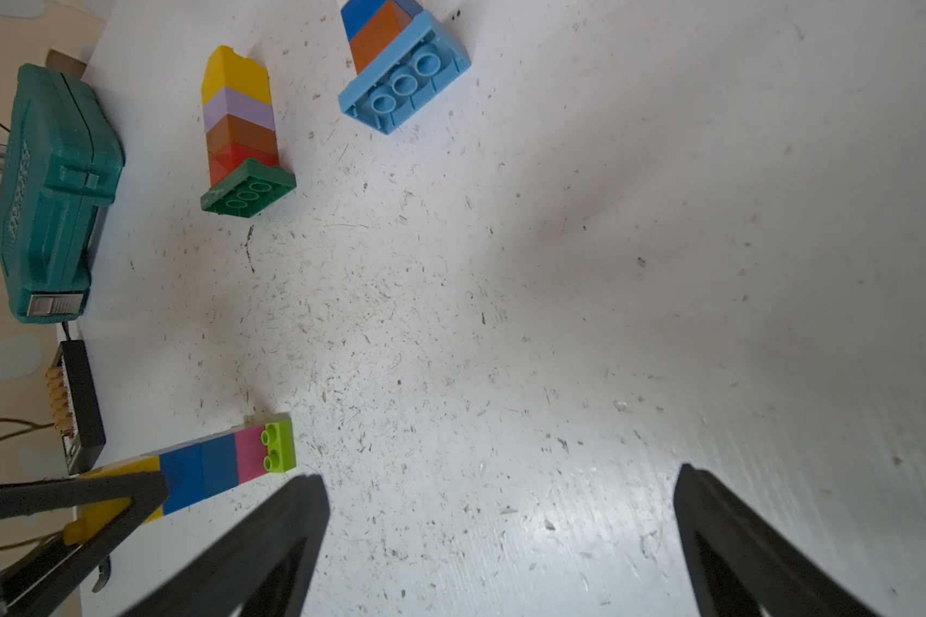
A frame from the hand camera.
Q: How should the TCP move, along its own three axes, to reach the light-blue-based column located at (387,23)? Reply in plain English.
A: Move 0.053 m left, 0.117 m up and 0.145 m forward.
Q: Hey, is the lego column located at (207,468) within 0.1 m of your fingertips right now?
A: No
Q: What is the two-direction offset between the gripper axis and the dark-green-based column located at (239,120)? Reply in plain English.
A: The in-plane displacement from the gripper axis to the dark-green-based column located at (239,120) amounts to 0.177 m left and 0.074 m up.
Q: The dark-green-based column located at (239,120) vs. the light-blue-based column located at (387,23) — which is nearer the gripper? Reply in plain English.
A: closer: the light-blue-based column
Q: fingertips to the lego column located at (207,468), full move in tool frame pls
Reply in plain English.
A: In the end effector's own frame, reaching the lego column located at (207,468) takes a move of 0.179 m left, 0.104 m down and 0.091 m forward.
